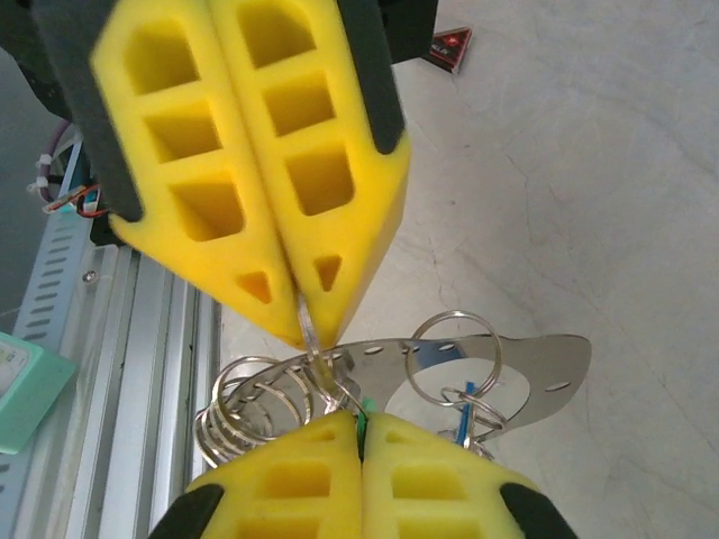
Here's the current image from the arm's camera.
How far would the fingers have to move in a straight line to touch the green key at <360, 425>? 1.1 centimetres
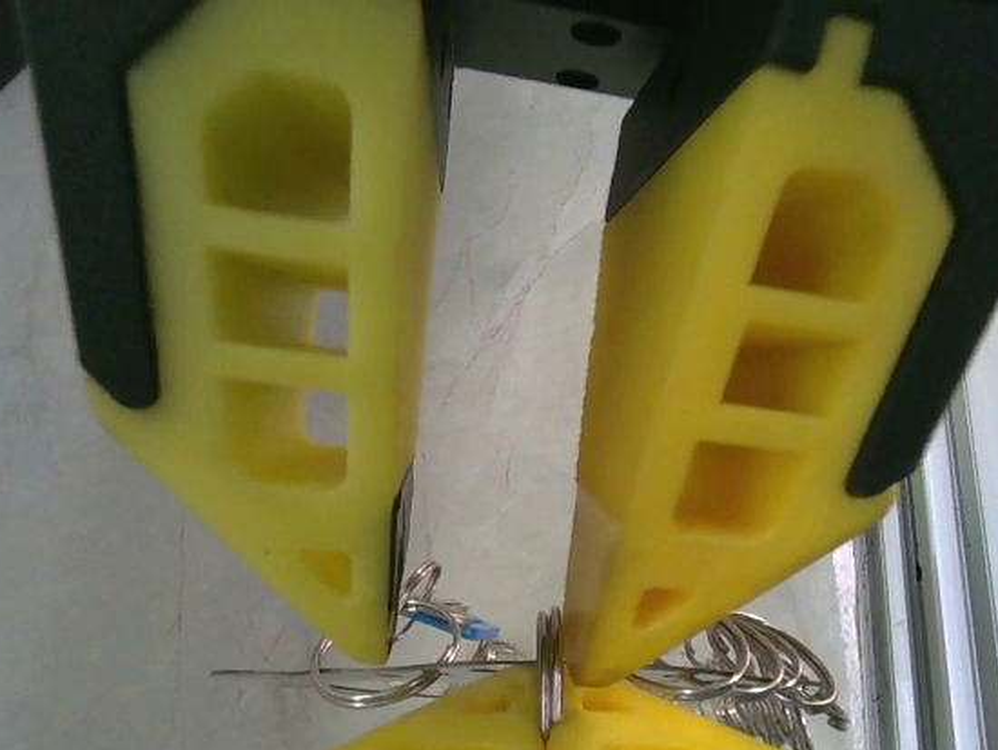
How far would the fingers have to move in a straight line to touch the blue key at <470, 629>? 17.1 centimetres
